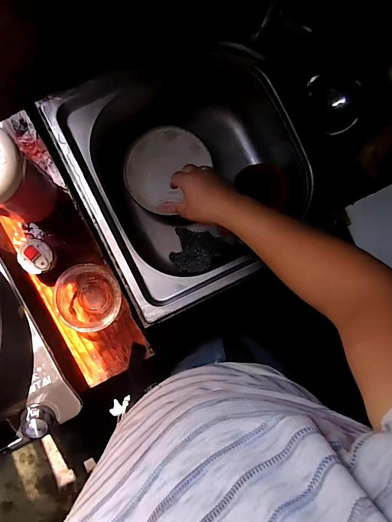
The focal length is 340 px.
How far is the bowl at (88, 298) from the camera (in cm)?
48.6
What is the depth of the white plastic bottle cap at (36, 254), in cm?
46.6
